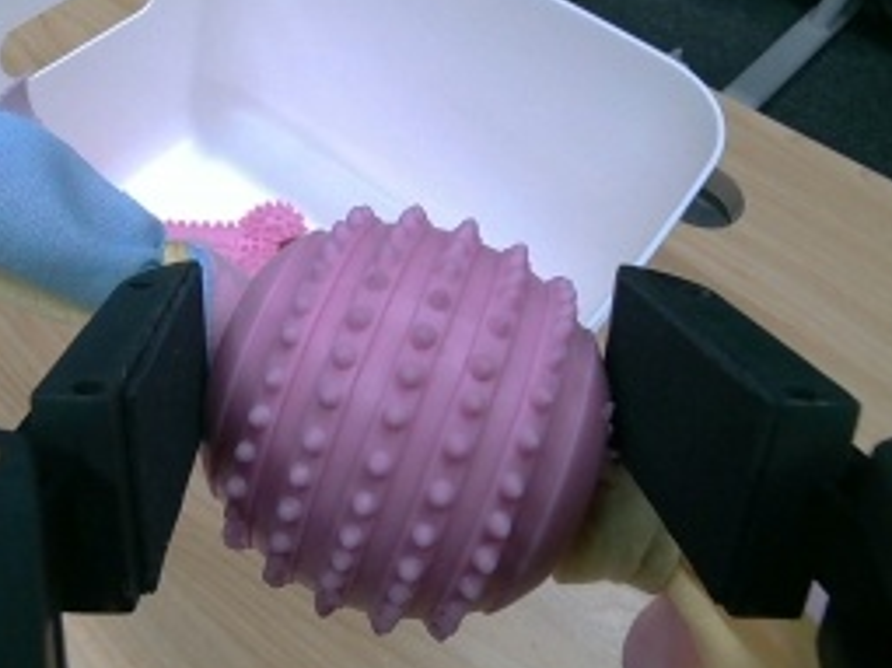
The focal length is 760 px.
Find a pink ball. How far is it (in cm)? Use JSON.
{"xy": [411, 396], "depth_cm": 8.9}
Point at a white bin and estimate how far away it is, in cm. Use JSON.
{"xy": [337, 71], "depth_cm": 37.8}
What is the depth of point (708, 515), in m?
0.080
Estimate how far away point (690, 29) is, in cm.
150.3
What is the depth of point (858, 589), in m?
0.069
